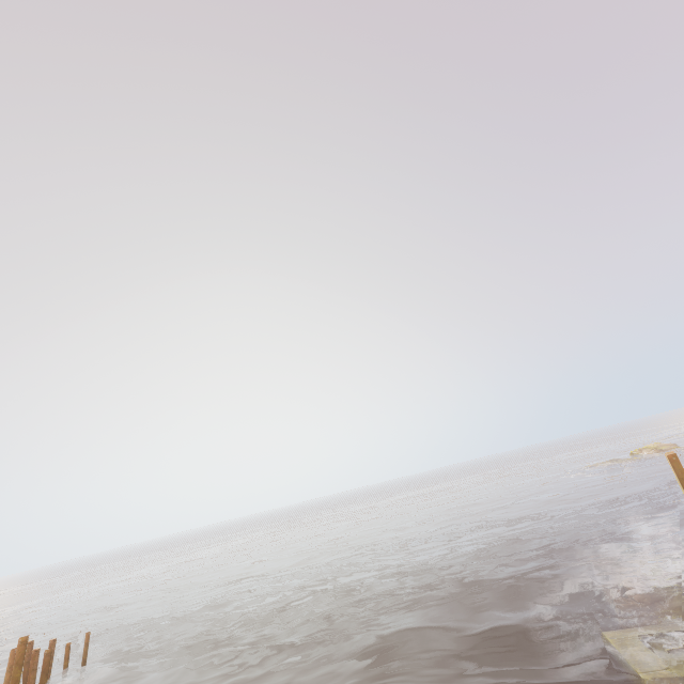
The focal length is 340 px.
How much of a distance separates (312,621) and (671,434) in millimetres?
96728

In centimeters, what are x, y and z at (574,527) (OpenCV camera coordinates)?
(1412, 1127, 2078)

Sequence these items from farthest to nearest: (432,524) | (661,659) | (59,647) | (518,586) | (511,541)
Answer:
(432,524) > (59,647) > (511,541) > (518,586) > (661,659)

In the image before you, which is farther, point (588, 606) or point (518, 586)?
point (518, 586)

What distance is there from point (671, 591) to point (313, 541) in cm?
4273

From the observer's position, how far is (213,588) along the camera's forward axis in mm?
29922

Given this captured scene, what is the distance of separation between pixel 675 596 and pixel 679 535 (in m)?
9.00

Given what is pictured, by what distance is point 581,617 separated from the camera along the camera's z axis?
34.6 ft

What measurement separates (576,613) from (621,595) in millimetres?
1450

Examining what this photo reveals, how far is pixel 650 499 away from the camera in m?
22.9

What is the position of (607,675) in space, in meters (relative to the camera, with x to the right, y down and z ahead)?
(6.07, 7.63, 7.81)

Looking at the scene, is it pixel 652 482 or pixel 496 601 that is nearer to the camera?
pixel 496 601

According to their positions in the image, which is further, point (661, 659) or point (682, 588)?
point (682, 588)

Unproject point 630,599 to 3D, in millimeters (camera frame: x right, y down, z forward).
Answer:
(7935, 7081, 9422)

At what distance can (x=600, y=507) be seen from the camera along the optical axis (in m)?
24.4

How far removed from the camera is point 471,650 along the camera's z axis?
10234mm

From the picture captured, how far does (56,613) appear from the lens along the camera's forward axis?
123 ft

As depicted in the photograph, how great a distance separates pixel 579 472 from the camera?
43.8 meters

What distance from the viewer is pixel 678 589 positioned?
32.1ft

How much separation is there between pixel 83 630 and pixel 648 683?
118ft

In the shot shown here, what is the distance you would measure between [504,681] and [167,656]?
618 inches

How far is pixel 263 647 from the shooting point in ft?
47.1

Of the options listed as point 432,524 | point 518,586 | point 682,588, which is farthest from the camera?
point 432,524
